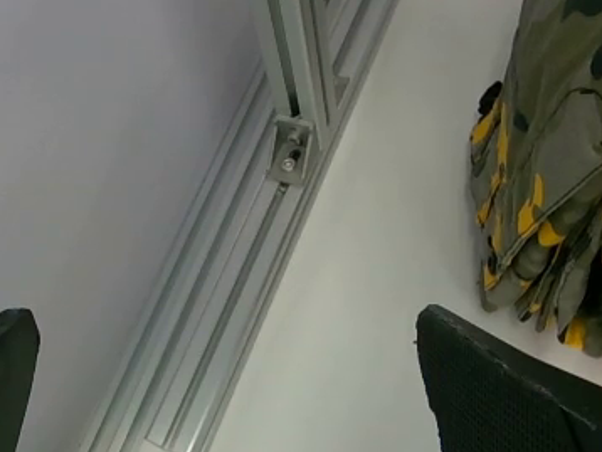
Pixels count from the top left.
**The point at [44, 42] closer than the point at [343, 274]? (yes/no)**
yes

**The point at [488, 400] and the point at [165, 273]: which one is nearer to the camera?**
the point at [488, 400]

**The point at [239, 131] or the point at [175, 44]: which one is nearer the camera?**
the point at [175, 44]

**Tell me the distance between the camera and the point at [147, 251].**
approximately 560 millimeters

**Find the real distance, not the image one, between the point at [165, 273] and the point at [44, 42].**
approximately 269 millimeters

